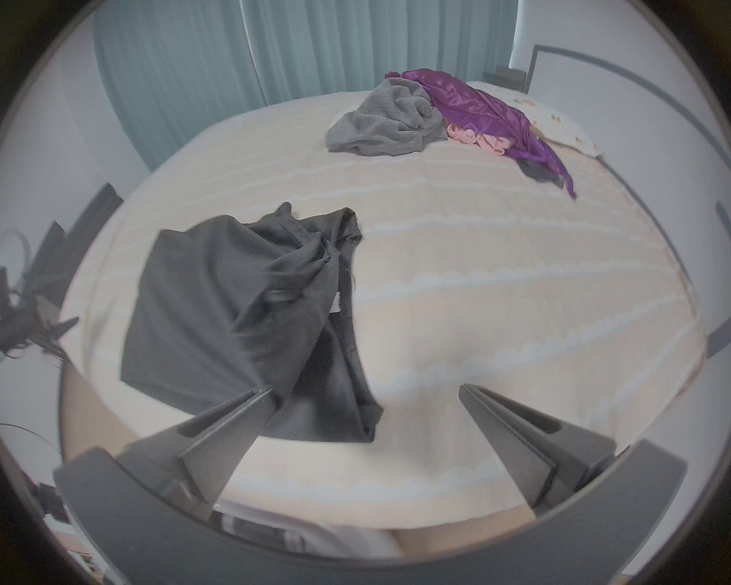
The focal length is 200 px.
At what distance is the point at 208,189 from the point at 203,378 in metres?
0.382

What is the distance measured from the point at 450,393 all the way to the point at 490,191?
27.0 cm

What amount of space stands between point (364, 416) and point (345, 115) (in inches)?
17.65

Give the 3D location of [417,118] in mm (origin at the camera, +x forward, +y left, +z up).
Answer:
(246, -83, 279)

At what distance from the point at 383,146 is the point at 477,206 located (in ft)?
0.578

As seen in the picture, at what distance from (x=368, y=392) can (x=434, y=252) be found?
0.138 m

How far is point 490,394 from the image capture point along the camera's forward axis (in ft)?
0.234

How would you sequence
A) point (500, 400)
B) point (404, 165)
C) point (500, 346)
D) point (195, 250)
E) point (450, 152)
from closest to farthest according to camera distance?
1. point (500, 400)
2. point (500, 346)
3. point (195, 250)
4. point (404, 165)
5. point (450, 152)

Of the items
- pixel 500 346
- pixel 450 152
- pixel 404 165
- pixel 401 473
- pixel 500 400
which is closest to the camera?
pixel 500 400

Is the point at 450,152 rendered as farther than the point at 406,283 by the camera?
Yes

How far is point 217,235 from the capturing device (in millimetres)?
190

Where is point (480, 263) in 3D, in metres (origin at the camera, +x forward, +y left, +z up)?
(0.176, -0.113, 0.029)

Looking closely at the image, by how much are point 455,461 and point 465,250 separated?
18.3 centimetres

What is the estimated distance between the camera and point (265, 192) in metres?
0.262

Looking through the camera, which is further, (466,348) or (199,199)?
(199,199)

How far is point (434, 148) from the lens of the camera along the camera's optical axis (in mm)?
308

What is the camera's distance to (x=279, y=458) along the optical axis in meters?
0.108

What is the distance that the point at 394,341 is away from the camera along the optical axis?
14.7cm

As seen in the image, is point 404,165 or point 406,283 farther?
point 404,165

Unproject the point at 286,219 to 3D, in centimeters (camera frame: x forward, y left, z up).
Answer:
(19.0, 8.1, 7.6)

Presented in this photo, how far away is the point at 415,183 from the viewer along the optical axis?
24.1 cm

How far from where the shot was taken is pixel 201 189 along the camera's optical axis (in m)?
0.310

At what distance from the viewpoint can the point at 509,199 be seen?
22.6cm
